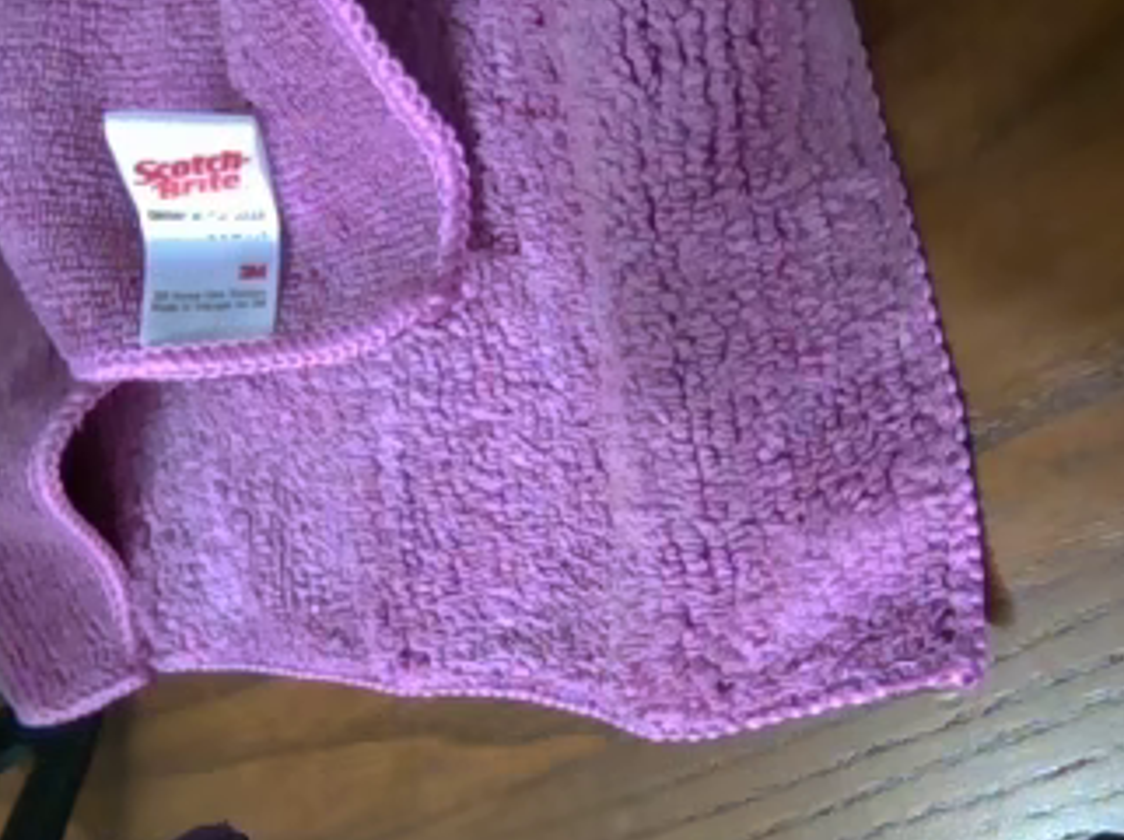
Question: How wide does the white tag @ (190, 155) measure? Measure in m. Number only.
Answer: 0.021

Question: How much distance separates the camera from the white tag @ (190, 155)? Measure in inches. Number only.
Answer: 6.3

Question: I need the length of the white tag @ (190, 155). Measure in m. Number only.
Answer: 0.033

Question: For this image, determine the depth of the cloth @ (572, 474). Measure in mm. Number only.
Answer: 163

